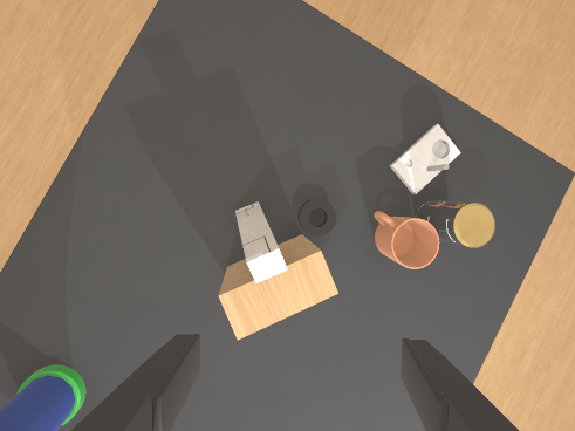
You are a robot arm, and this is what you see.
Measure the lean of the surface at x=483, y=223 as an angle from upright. 90 deg.
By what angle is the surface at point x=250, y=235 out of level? 72 deg.
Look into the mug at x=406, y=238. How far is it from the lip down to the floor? 2.9 in.
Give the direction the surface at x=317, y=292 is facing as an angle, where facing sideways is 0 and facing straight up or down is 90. 90 deg.
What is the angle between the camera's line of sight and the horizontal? 83 deg.
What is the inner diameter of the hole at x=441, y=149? 1.3 in.
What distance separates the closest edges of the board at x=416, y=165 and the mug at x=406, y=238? 1.8 in.
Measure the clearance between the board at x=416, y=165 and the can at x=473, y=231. 1.0 in.
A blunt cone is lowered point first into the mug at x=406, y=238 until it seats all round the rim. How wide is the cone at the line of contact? 2.9 in.
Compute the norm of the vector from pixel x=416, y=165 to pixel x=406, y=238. 5.1 in.
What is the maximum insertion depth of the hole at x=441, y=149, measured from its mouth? 0.5 in.
